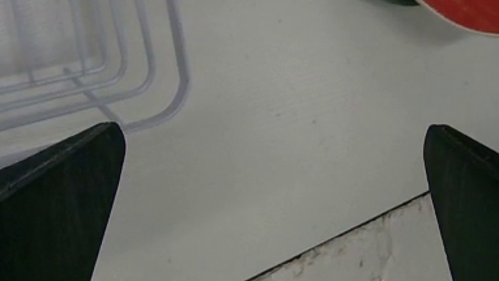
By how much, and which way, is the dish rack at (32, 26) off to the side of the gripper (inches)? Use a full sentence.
I need to move sideways to line up with the dish rack at (32, 26), and the move is 5.8 inches to the left.
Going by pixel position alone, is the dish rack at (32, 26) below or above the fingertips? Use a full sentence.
In the image, the dish rack at (32, 26) is above the fingertips.
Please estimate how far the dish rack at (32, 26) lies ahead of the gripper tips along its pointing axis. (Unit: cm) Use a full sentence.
Moving straight along its axis, the tool tip reaches the level of the dish rack at (32, 26) after 12.9 centimetres.
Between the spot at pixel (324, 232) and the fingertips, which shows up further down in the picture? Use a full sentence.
In the picture, the spot at pixel (324, 232) appears further down.
